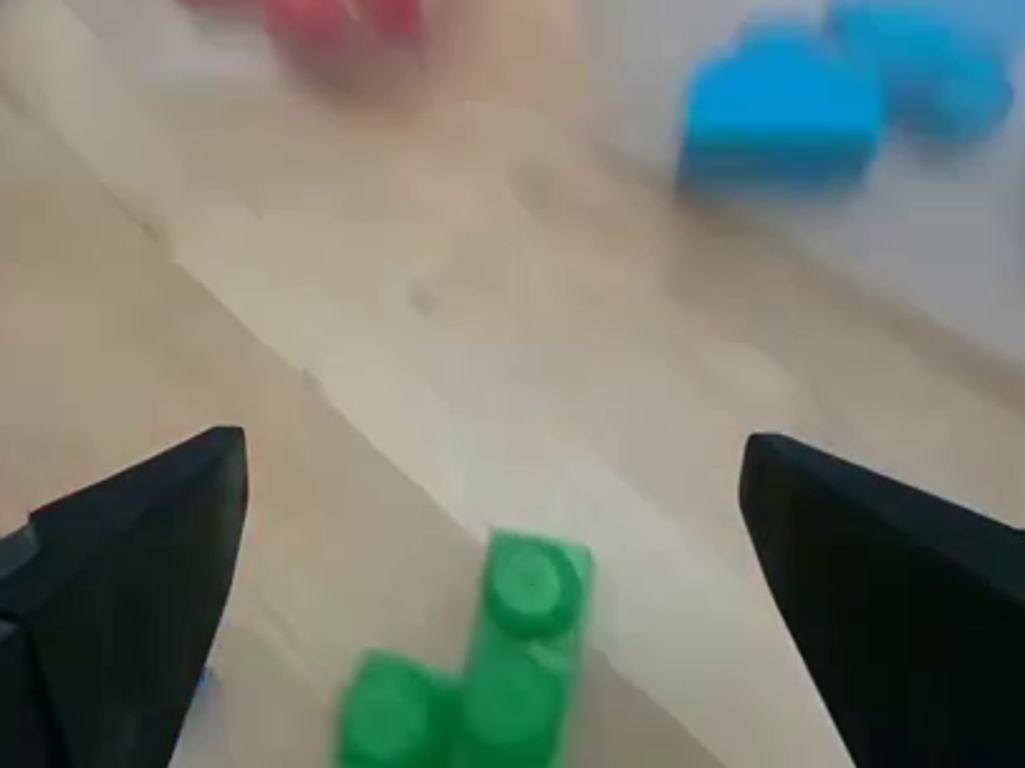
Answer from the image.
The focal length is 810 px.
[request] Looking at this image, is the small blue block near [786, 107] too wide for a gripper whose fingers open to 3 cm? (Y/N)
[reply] Y
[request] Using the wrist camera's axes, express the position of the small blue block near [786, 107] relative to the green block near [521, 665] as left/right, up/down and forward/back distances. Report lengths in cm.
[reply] right 9.7, up 17.0, forward 5.0
